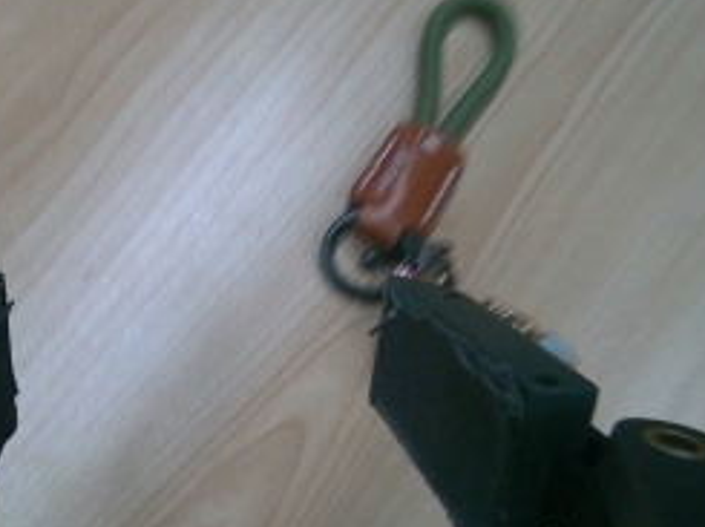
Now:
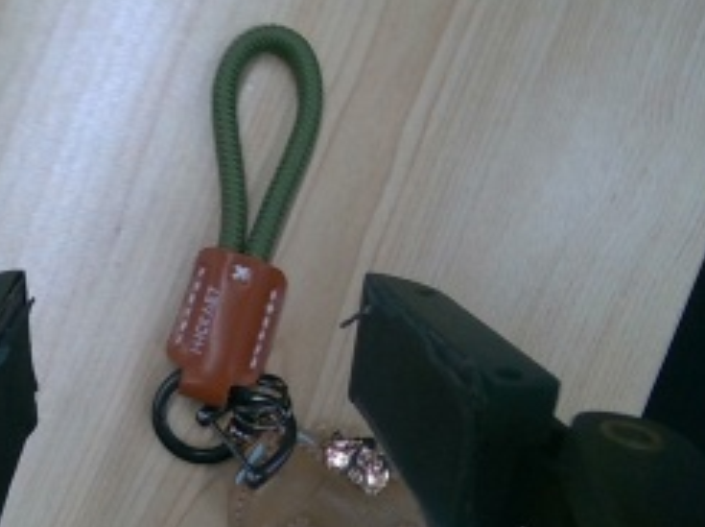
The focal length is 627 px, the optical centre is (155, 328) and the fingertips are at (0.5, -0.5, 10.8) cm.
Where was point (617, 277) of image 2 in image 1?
out of view
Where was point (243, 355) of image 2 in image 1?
[421, 207]
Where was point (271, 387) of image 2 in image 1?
[434, 252]
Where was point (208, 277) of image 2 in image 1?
[401, 142]
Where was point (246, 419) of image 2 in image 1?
[408, 266]
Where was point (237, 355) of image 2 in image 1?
[416, 205]
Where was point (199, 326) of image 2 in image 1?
[386, 176]
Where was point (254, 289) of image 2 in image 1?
[438, 162]
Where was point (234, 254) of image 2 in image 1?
[426, 131]
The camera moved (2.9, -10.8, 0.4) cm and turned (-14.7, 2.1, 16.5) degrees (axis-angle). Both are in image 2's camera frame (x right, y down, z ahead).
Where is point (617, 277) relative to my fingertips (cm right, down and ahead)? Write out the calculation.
Match in image 1: out of view, so can't triangulate
Depth by eye: about 17.3 cm
Right of the camera: about 12.9 cm
Down from the camera: about -1.4 cm
Offset = (right, down, depth) - fingertips = (12.9, -1.4, 17.3) - (0.5, -0.5, 10.8) = (12.4, -0.9, 6.5) cm
Would closing now pinch that exact spot? no
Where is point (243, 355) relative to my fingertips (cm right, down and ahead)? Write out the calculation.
Match in image 1: (421, 207)
Lens distortion: small
With the camera's turn undone = (421, 207) rotated by (14.7, -2.1, -16.5) degrees = (347, -44)
Shift in y = -44 - 355 = -399 px
Pixels from centre = -44 - 328 = -372 px
Depth = (focal length * move down - pixels from centre * move ahead) / shift = (627 * (-10.8) - (-372) * 0.4) / (-399) = (-6771.6 - (-148.8)) / (-399) = -6622.8 / (-399) = 16.6 cm
Right of the camera = (x - centre x) * depth / focal length = (243 - 155) * 16.6 / 627 = 2.3 cm
Down from the camera = (y - centre y) * depth / focal length = (355 - 328) * 16.6 / 627 = 0.7 cm
Offset = (right, down, depth) - fingertips = (2.3, 0.7, 16.6) - (0.5, -0.5, 10.8) = (1.8, 1.2, 5.8) cm
Would closing now pinch that exact spot? no
